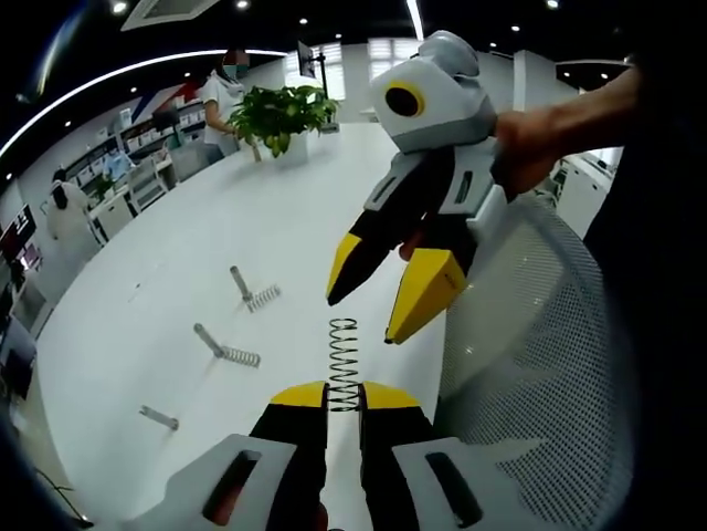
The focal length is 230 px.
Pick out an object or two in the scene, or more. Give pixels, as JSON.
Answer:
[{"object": "mesh chair", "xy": [529, 364]}]

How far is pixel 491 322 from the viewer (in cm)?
25.1

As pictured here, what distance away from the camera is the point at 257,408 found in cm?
20.6

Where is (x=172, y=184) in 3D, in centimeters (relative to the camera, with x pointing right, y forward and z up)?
(-223.4, 220.2, 117.5)

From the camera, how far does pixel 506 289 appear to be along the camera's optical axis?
23.9 centimetres

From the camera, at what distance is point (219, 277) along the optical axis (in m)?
0.36

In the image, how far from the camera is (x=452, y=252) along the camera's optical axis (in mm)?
101

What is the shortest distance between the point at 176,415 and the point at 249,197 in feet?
1.87

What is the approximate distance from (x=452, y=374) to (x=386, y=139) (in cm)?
112.7

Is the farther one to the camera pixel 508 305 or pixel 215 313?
pixel 215 313

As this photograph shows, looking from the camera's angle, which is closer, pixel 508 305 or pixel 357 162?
pixel 508 305

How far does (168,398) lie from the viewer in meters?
0.20

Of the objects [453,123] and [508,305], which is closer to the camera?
[453,123]

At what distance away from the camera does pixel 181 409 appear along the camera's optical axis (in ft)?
0.64

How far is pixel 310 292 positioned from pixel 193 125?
5965 millimetres

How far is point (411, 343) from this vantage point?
254 mm

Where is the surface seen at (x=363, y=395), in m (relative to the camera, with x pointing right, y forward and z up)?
(0.007, 0.090, -0.051)

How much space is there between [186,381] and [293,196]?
1.589 ft
